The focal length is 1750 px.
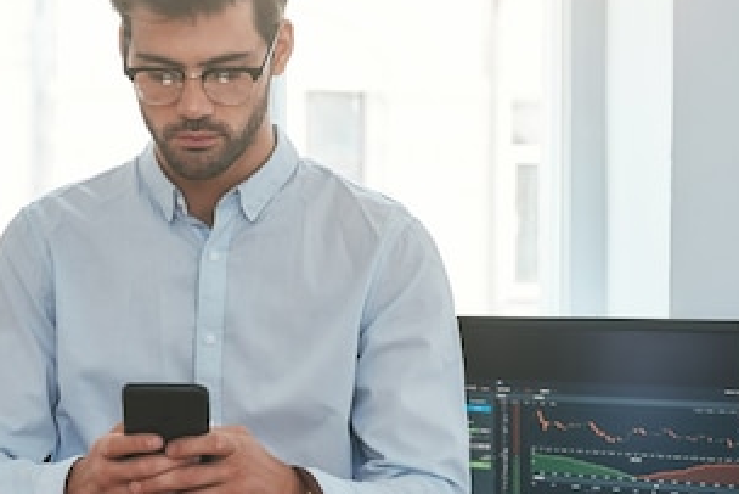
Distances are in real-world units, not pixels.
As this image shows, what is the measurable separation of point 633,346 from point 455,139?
715 millimetres

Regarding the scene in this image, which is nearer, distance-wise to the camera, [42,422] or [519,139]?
[42,422]

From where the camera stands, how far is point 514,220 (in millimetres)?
2918

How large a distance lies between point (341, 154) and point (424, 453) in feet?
3.84

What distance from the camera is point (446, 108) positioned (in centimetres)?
289

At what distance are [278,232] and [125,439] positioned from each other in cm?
36

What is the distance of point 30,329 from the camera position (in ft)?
5.97

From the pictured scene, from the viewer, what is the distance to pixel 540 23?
2.93m

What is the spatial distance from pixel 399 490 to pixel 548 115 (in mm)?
1325

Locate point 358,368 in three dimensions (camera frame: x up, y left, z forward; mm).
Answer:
(-126, 12, 1822)

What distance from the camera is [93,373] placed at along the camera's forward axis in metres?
1.80

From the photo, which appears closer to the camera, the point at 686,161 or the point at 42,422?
the point at 42,422

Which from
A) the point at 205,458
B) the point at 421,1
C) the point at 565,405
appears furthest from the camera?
the point at 421,1

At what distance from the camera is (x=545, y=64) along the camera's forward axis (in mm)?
2936

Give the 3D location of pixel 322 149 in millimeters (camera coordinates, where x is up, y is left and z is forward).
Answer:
(159, 78, 2868)

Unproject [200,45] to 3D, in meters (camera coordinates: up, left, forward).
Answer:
(0.20, 0.17, 1.73)

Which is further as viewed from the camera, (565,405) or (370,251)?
(565,405)

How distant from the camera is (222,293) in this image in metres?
1.80

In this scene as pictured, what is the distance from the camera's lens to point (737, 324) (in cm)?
222

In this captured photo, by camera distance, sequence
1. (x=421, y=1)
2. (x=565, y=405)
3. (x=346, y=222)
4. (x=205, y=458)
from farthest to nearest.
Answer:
(x=421, y=1) > (x=565, y=405) > (x=346, y=222) > (x=205, y=458)

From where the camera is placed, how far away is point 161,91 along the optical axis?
5.72 ft

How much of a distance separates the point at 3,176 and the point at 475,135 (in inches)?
30.6

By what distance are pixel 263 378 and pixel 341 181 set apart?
0.24 m
